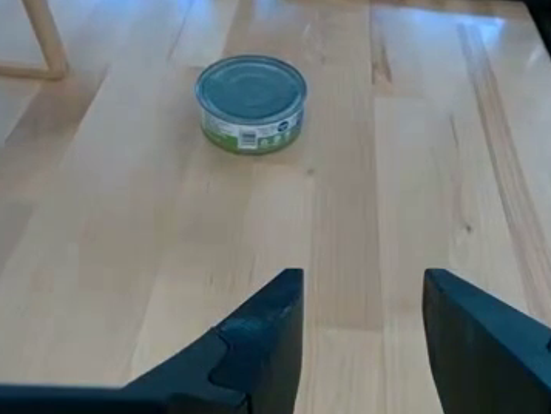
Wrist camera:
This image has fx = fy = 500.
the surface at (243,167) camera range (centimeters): 37.4
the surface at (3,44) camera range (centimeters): 45.6
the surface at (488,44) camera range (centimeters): 50.1
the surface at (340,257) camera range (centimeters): 32.5
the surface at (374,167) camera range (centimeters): 37.9
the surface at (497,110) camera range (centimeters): 43.2
